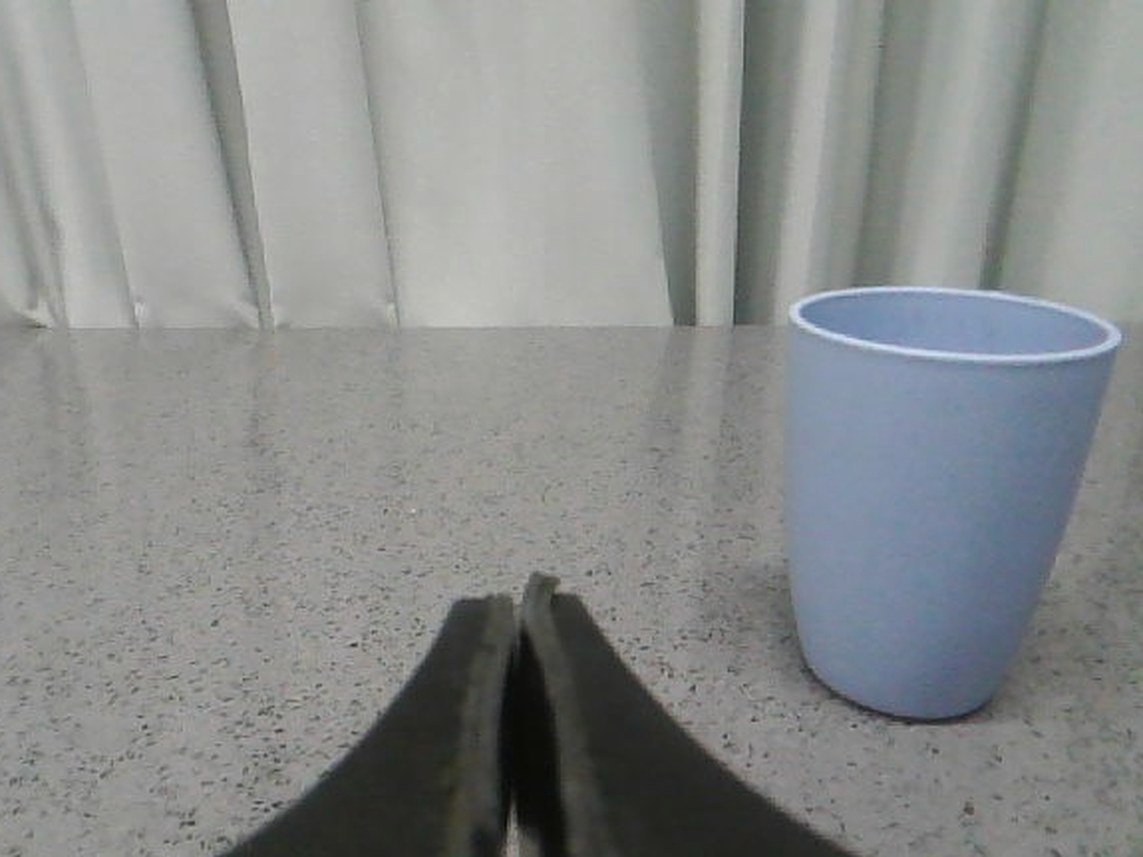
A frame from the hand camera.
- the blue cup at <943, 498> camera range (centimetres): 23.4
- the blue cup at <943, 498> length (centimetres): 12.2
